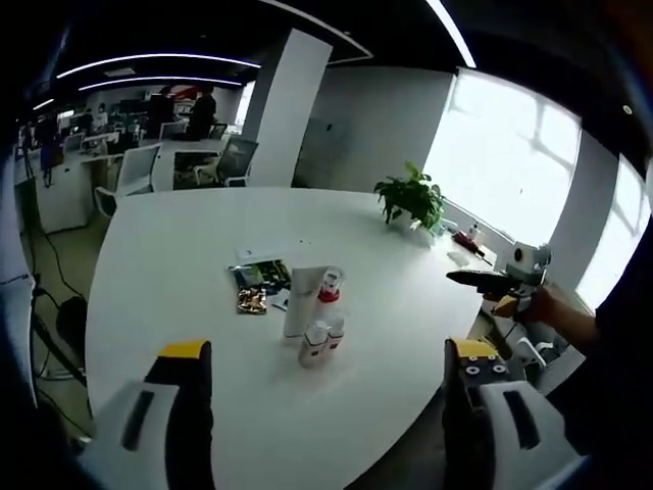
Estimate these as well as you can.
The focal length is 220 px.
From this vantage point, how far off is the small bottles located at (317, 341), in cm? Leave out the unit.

31

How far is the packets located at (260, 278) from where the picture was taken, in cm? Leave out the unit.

52

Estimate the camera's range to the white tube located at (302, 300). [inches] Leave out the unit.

13

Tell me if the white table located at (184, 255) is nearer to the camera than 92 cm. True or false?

True.

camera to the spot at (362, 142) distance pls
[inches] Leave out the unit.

114

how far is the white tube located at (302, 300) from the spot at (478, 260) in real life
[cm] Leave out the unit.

133

